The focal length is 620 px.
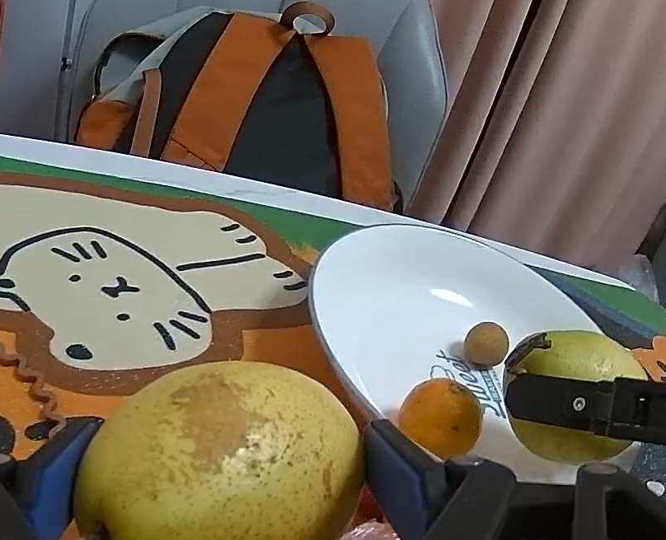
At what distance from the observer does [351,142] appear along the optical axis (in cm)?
67.4

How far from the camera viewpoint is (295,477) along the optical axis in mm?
110

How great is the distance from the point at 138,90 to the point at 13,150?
264mm

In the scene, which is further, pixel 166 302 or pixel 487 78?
pixel 487 78

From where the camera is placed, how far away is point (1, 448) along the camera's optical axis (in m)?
0.210

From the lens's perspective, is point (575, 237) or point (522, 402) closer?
point (522, 402)

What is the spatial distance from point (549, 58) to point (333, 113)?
108.8cm

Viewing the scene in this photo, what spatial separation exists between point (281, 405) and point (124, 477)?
3.3 cm

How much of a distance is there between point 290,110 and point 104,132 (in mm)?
206

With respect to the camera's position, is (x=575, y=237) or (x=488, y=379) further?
(x=575, y=237)

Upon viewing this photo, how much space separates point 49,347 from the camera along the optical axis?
0.260 meters

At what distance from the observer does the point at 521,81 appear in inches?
60.28

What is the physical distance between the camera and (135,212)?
0.371 metres

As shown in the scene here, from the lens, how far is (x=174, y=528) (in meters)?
0.098

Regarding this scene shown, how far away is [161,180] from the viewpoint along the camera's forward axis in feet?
1.359

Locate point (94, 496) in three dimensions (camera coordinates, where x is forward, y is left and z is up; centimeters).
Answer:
(10.2, 4.3, -4.2)

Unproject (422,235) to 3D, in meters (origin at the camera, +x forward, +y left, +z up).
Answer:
(0.386, -0.057, 0.022)
